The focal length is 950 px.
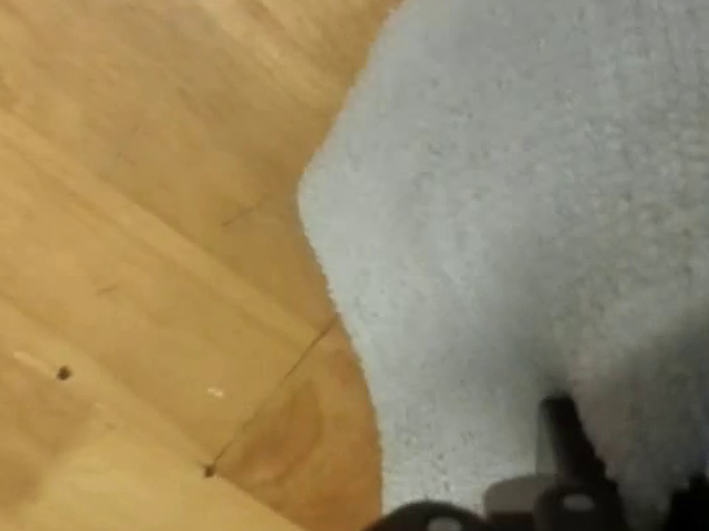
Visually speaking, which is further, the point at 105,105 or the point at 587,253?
the point at 105,105

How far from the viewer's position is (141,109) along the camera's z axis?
314 millimetres

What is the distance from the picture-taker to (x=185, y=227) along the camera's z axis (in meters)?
0.329

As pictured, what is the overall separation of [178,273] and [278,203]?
0.148 feet

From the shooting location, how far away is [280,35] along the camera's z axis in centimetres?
29.8

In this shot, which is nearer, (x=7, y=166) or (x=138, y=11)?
(x=138, y=11)

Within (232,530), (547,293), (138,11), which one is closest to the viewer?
(547,293)

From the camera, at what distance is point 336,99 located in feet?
1.000

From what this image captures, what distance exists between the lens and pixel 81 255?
0.338m

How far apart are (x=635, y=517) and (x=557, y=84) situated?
0.076 m

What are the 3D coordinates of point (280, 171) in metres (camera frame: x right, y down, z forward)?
(-0.024, -0.030, 0.316)

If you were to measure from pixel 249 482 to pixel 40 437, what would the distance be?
0.081 m

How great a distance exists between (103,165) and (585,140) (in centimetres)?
20.2

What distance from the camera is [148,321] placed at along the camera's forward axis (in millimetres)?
346

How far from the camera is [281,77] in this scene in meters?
0.304

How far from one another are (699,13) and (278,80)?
165mm

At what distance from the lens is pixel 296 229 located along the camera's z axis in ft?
1.062

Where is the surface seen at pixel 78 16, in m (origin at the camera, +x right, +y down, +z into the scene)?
(-0.083, -0.076, 0.305)

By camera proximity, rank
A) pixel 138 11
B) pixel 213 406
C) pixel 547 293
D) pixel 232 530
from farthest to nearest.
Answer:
pixel 232 530 → pixel 213 406 → pixel 138 11 → pixel 547 293

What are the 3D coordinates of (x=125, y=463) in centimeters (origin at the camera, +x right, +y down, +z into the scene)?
(-8.8, 7.7, 37.2)

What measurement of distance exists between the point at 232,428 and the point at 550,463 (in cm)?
22.9

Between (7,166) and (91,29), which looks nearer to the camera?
(91,29)

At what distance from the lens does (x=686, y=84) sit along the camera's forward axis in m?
0.157
